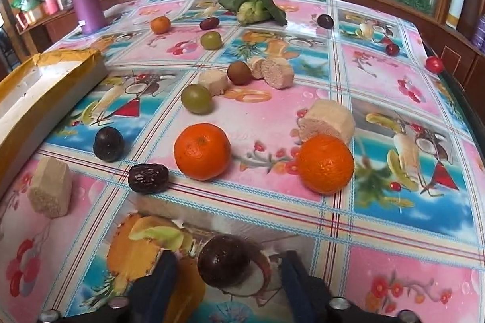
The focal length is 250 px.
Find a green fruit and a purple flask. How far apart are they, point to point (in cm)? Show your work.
Green fruit: at (196, 96), depth ≈ 18.0 cm
Purple flask: at (85, 13), depth ≈ 36.2 cm
Offset across the image ≈ 42.8 cm
Depth offset = 36.2 − 18.0 = 18.2 cm
Distance = √(offset across the image² + depth offset²) = √(42.8² + 18.2²) = 46.5 cm
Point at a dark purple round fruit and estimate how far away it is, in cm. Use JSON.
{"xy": [109, 141], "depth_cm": 15.7}
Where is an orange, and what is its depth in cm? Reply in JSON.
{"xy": [324, 159], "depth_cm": 12.6}
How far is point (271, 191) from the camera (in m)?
0.149
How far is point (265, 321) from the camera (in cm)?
10.8
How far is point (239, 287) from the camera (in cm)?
11.9
